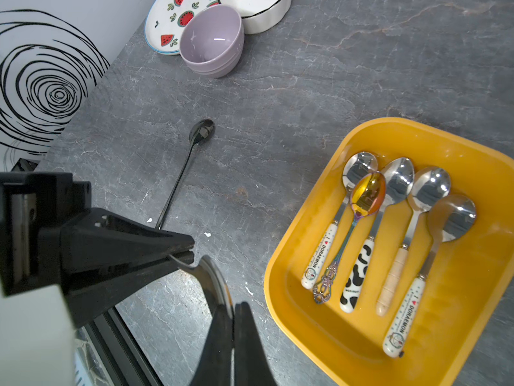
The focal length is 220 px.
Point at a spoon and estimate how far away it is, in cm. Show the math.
Position in the image: (453, 213)
Endpoints: (382, 345), (463, 195)
Span in pixels = sqrt((463 - 382)^2 + (345 - 195)^2) = 170 px
Real span ≈ 17.4 cm
Depth = focal length * real span / span in pixels = 220 * 17.4 / 170 = 22.5 cm
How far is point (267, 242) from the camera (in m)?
0.310
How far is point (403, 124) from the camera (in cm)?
23.3
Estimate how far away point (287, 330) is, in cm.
21.7
